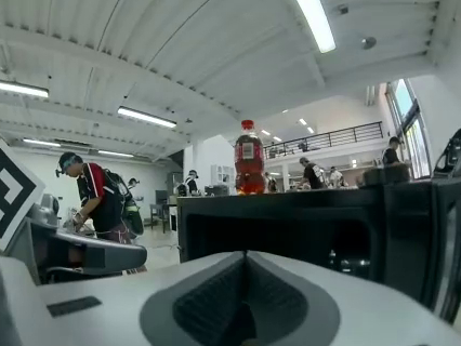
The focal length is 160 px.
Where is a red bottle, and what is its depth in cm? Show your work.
Position in the image: (249, 147)
Edge pixels: (235, 157), (263, 156)
Apparent size = √((263 - 235)² + (157 - 156)²) = 28 px
Real size ≈ 5.5 cm
Depth = focal length · real size / apparent size = 160 · 5.5 / 28 = 31.4 cm
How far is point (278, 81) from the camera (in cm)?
241.4
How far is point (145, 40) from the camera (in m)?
1.408
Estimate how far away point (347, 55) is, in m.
1.764
